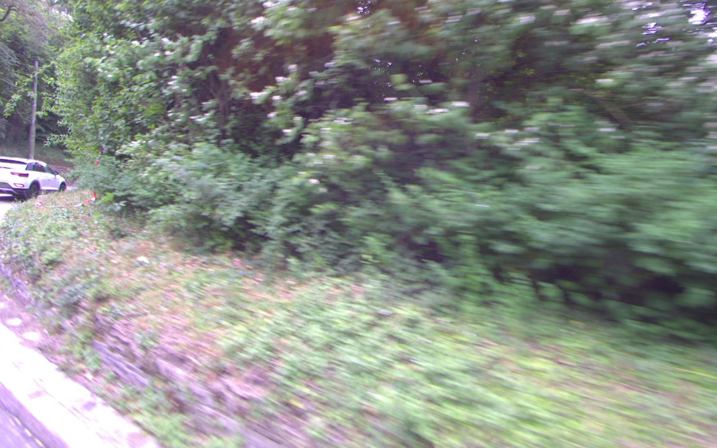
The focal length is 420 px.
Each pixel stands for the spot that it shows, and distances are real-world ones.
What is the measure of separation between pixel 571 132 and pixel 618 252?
3.25 ft

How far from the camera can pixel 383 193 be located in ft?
13.0

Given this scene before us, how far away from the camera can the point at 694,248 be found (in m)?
2.10

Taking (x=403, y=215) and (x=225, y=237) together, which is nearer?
(x=403, y=215)

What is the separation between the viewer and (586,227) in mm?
2366

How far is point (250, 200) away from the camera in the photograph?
4.32 m

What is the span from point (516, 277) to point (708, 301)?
40.8 inches

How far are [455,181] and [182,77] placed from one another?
324 centimetres

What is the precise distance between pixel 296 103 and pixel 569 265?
3.06 m

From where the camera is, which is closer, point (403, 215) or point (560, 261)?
point (560, 261)

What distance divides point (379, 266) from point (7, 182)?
16590mm

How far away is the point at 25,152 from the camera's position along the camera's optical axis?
3496cm

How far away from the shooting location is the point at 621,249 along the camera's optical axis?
2413 millimetres

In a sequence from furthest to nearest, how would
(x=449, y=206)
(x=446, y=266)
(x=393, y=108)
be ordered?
(x=446, y=266), (x=393, y=108), (x=449, y=206)

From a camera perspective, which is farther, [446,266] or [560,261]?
[446,266]

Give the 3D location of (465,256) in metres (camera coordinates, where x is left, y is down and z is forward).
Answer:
(-0.78, 0.23, 3.03)

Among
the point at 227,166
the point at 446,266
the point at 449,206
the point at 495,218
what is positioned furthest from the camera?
the point at 227,166

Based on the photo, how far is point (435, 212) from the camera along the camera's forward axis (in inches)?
116

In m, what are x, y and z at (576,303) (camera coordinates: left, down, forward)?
(-1.57, 0.55, 2.99)

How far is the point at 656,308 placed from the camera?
2515 mm

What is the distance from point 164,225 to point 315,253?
1.75 m

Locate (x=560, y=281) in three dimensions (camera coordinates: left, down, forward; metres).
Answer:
(-1.71, 0.47, 3.51)

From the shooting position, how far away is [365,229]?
353 cm
